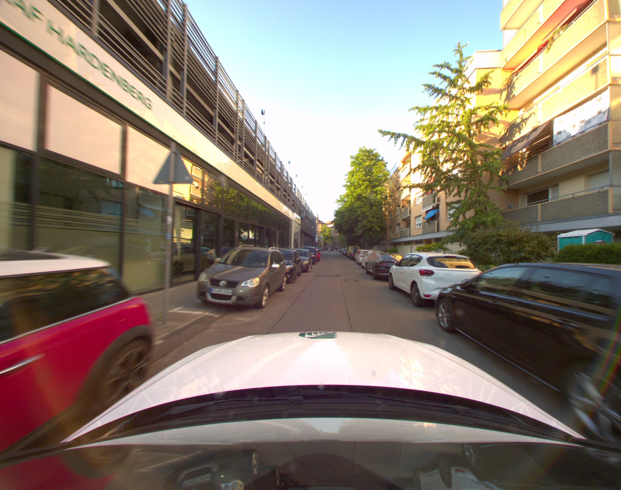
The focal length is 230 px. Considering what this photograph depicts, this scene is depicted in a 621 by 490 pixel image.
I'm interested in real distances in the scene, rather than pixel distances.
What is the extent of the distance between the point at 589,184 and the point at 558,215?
2.20m

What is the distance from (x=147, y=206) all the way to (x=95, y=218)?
5.49 metres

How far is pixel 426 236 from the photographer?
22810mm

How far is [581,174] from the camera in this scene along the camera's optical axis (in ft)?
38.9

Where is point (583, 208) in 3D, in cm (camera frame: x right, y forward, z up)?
(1216, 1051, 158)

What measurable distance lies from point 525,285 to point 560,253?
20.3 ft

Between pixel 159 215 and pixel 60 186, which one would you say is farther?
pixel 159 215

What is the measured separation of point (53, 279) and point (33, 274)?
0.12m

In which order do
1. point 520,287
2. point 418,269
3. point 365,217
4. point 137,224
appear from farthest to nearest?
point 365,217 > point 137,224 > point 418,269 > point 520,287

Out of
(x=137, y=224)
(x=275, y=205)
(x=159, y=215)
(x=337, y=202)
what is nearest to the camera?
(x=275, y=205)

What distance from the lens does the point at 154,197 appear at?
25.8 metres

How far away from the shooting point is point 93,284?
2099 mm

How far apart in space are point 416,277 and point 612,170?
1103cm

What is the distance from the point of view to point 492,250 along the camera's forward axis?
10042 millimetres

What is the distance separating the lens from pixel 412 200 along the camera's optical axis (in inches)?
1143

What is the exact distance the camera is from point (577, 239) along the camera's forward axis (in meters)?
9.98

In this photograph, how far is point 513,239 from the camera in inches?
363

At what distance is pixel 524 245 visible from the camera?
29.6ft

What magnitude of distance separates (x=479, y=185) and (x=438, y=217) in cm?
1138

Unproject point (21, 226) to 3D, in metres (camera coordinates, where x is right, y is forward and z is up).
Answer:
(-18.82, 14.93, 1.09)

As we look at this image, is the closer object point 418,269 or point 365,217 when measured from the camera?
point 418,269

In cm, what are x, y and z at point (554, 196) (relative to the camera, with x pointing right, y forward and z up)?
(1403, 1362, 273)
